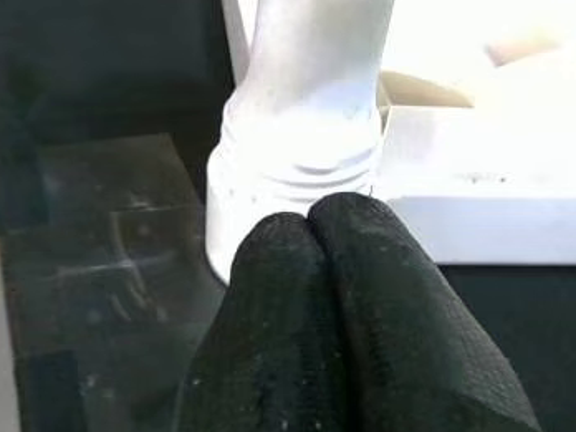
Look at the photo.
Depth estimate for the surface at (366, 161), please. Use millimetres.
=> 220
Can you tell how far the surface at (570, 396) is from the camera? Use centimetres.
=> 25.8
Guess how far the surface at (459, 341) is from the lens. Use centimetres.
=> 6.7
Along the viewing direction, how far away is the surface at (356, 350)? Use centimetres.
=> 7.0
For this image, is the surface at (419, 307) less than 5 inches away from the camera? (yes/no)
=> Yes
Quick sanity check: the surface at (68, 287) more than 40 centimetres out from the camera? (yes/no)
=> No
